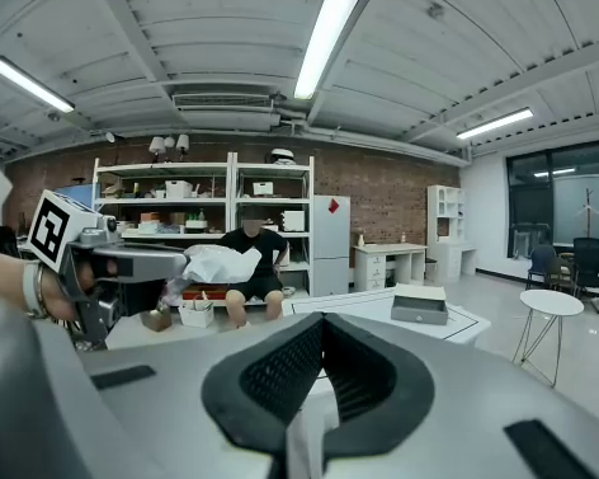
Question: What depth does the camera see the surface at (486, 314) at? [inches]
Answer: 69 inches

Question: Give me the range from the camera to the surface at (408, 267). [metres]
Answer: 2.94 metres

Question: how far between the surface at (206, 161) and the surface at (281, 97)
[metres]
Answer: 1.62 metres

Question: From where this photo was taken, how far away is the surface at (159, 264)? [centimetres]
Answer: 18 centimetres

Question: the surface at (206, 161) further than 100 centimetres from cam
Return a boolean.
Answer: true

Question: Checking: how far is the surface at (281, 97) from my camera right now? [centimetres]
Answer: 175 centimetres

